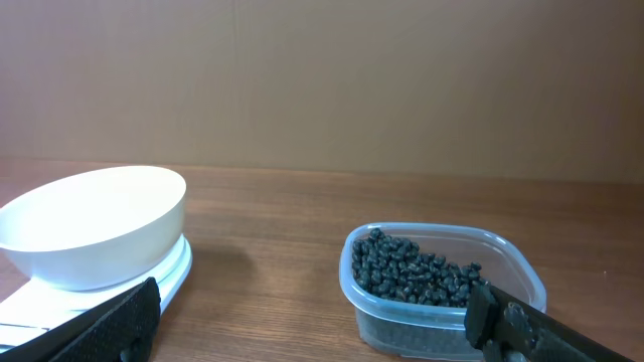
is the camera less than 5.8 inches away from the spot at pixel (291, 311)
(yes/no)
No

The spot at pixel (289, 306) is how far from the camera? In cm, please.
33.3 centimeters

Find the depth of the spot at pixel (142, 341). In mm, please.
86 millimeters

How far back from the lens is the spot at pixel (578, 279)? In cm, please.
36.6 centimeters

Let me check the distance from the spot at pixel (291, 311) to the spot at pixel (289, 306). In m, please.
0.007 meters

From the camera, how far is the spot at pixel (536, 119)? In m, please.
0.556 meters

